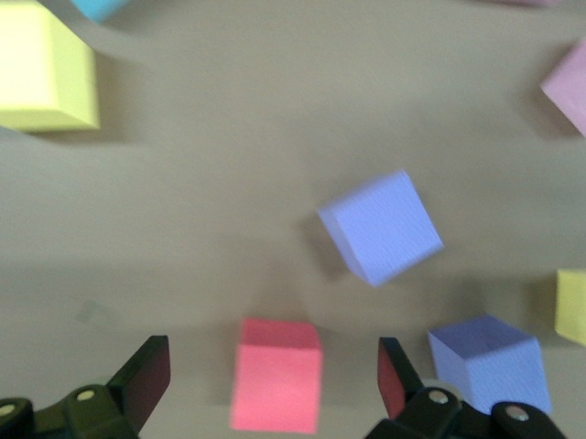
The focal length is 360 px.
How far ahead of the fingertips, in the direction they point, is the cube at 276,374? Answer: 7.3 cm
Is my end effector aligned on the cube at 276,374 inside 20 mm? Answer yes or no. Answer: no
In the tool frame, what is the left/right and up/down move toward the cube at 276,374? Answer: left: 0.3 cm, then down: 4.7 cm
